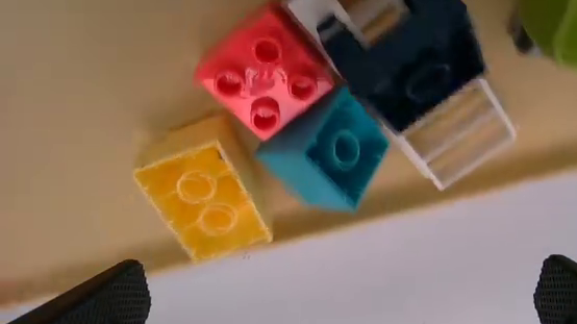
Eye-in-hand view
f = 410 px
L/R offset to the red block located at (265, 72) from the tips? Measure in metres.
0.025 m to the left.
